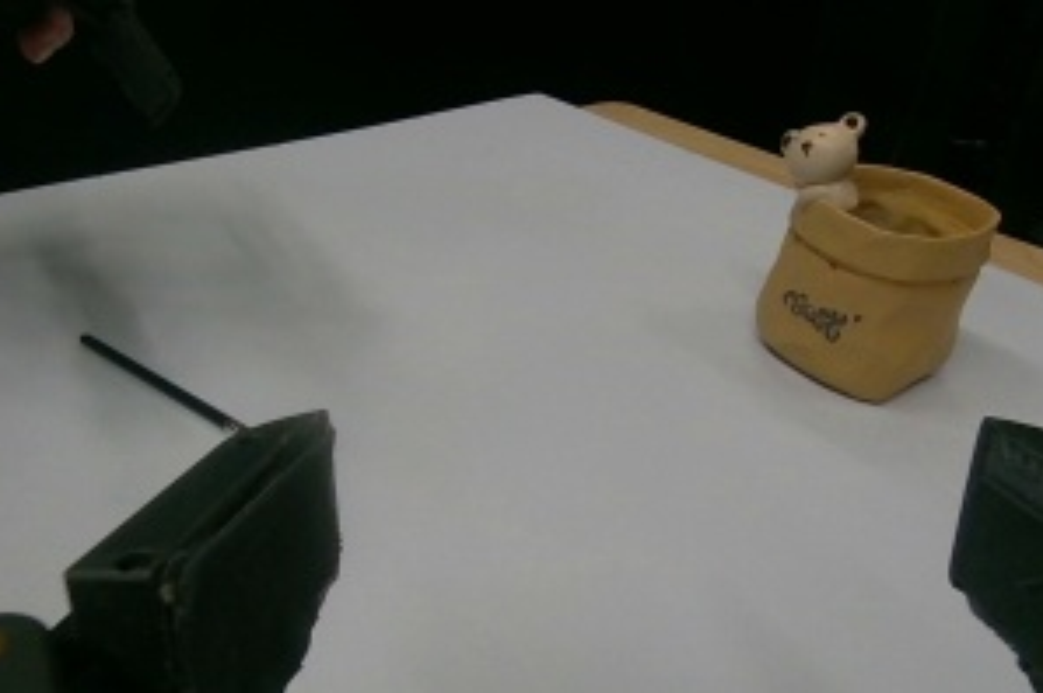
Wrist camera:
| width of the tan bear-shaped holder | 0.075 meters |
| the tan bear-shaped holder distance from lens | 0.292 meters |
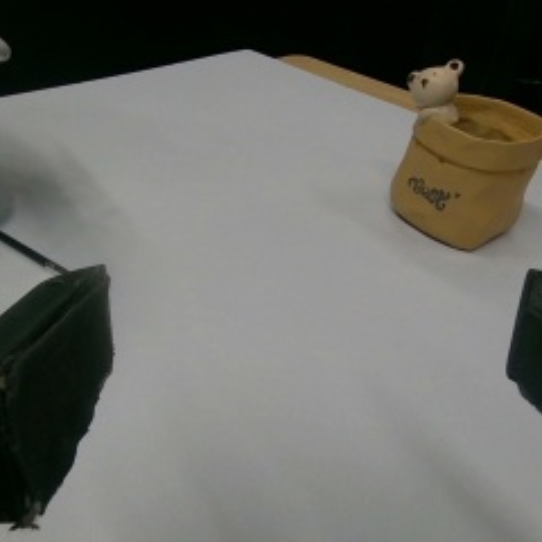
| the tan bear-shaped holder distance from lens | 0.284 meters |
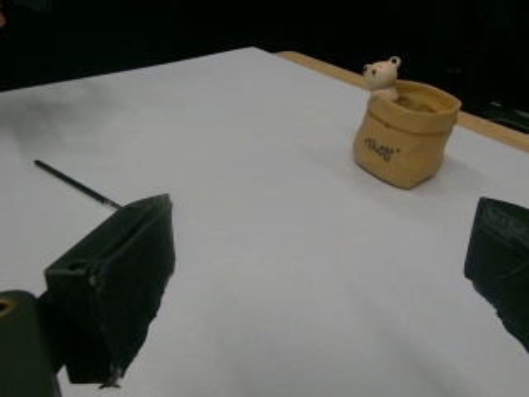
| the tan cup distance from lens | 0.302 meters |
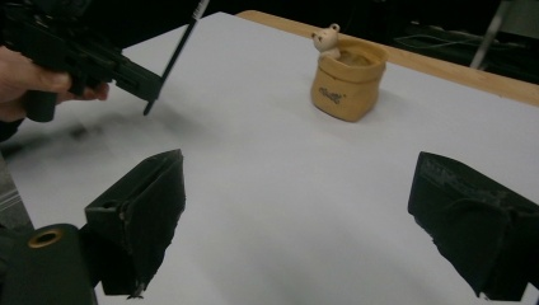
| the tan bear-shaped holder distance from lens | 0.315 meters |
